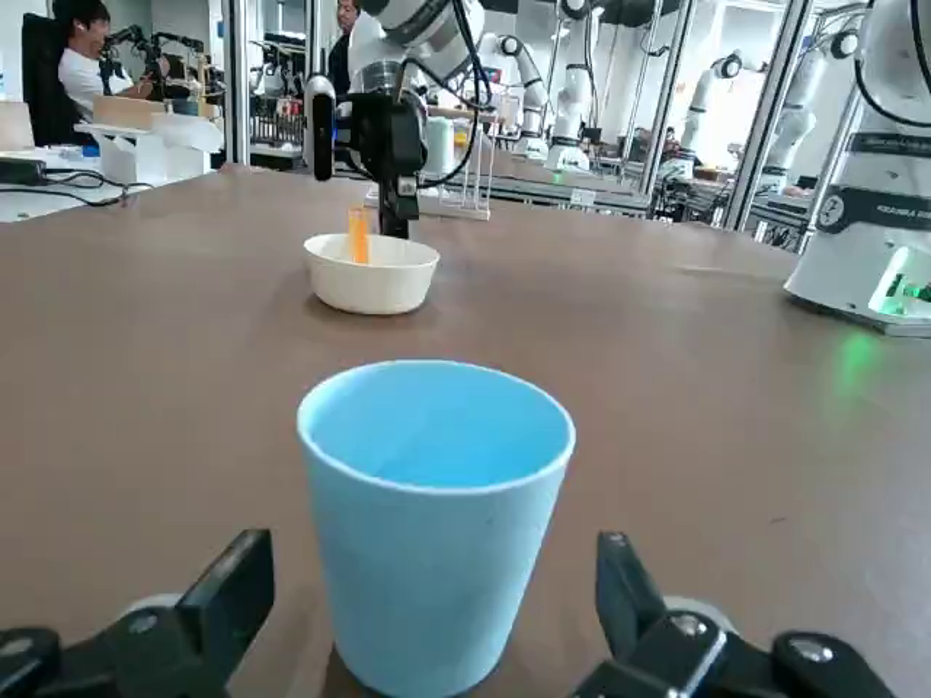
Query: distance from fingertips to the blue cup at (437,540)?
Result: 2.4 centimetres
